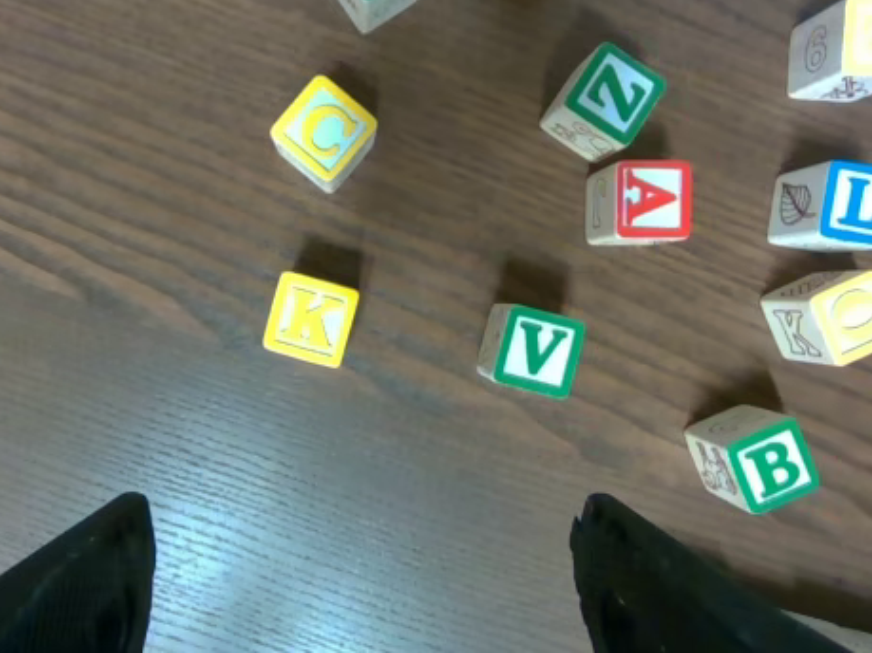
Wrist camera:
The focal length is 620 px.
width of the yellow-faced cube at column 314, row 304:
1.2 in
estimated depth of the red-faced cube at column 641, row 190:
9.1 in
